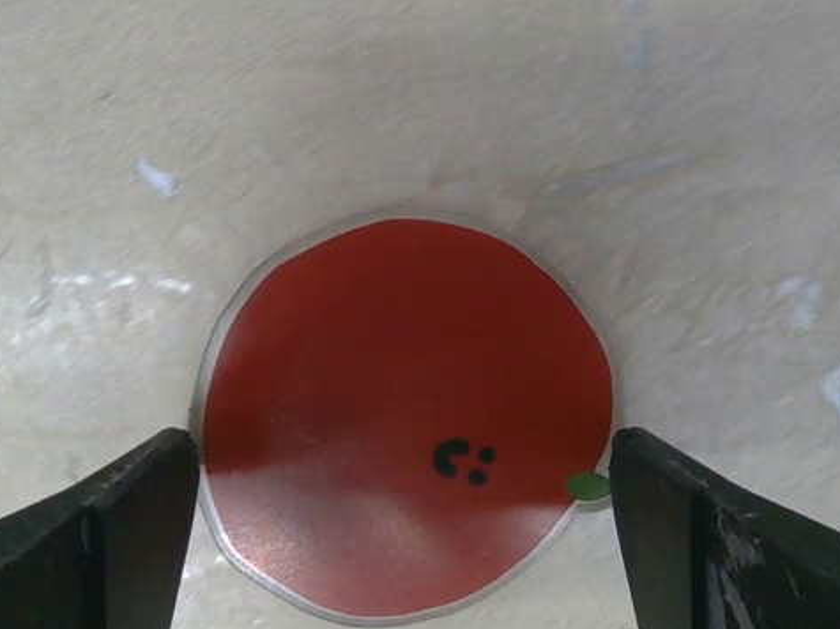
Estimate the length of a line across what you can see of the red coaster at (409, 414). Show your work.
True size ≈ 8.3 cm
Edges: (321, 230), (473, 601)
Size in pixels = √((473 − 321)² + (601 − 230)²) = 401 px
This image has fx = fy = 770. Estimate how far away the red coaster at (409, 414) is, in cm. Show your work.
Depth = focal length × true size ÷ size in pixels = 770 × 8.3 ÷ 401 = 15.9 cm
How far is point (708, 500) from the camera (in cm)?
10.3
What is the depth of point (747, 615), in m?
0.090
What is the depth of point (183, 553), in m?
0.138
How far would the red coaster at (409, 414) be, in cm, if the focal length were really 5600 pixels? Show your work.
Depth = focal length × true size ÷ size in pixels = 5600 × 8.3 ÷ 401 = 115.9 cm
